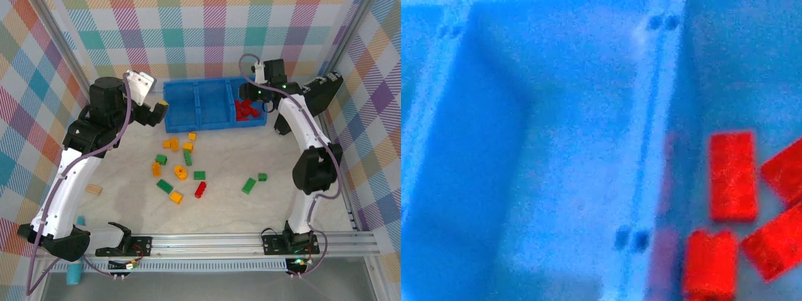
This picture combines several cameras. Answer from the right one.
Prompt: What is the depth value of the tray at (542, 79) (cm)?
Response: It's about 41.0 centimeters away.

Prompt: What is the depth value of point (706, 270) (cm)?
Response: It's about 29.5 centimeters away.

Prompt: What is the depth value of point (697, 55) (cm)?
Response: It's about 33.1 centimeters away.

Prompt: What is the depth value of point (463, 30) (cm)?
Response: It's about 33.5 centimeters away.

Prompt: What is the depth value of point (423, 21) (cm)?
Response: It's about 36.6 centimeters away.

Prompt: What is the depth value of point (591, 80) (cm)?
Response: It's about 39.7 centimeters away.

